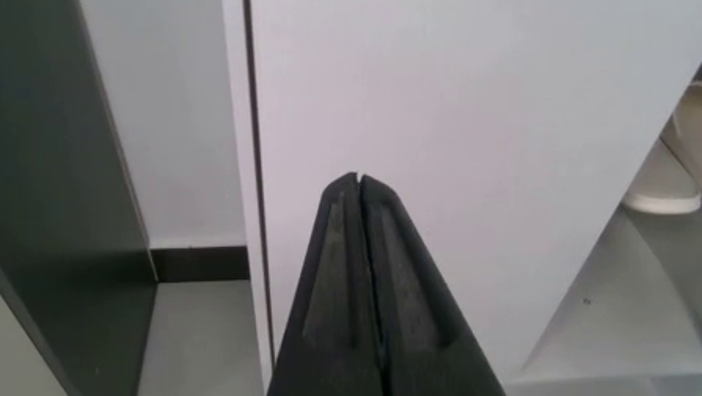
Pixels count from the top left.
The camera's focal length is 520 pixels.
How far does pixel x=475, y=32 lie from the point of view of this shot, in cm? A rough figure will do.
23 cm or so.
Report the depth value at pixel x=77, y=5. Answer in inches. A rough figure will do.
Approximately 17 in.
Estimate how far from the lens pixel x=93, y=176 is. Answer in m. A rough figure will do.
0.46 m, roughly.
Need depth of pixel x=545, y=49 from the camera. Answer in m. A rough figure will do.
That's 0.24 m.
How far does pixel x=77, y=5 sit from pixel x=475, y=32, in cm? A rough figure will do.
About 37 cm.
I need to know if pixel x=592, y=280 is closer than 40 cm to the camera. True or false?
False.
